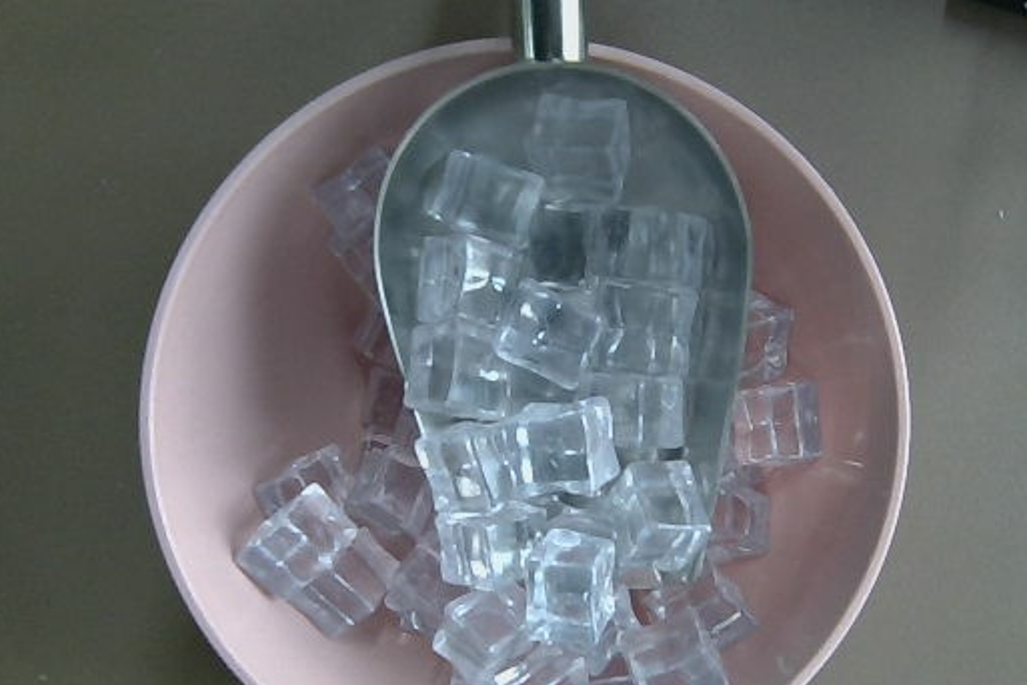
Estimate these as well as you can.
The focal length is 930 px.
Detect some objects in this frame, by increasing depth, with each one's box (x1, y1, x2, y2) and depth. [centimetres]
1. clear ice cube: [525, 92, 631, 204]; 24.4 cm
2. clear ice cube: [504, 397, 621, 499]; 24.6 cm
3. clear ice cube: [611, 461, 711, 573]; 24.7 cm
4. clear ice cube: [424, 150, 545, 246]; 25.0 cm
5. clear ice cube: [587, 206, 711, 288]; 25.0 cm
6. clear ice cube: [494, 278, 603, 389]; 25.0 cm
7. clear ice cube: [593, 278, 699, 377]; 25.1 cm
8. clear ice cube: [416, 234, 521, 328]; 25.2 cm
9. clear ice cube: [436, 501, 547, 589]; 25.4 cm
10. clear ice cube: [236, 483, 356, 599]; 27.0 cm
11. clear ice cube: [643, 559, 757, 649]; 27.3 cm
12. clear ice cube: [344, 449, 432, 537]; 28.2 cm
13. clear ice cube: [733, 381, 821, 467]; 28.5 cm
14. clear ice cube: [254, 443, 348, 517]; 28.7 cm
15. clear ice cube: [741, 290, 795, 389]; 28.7 cm

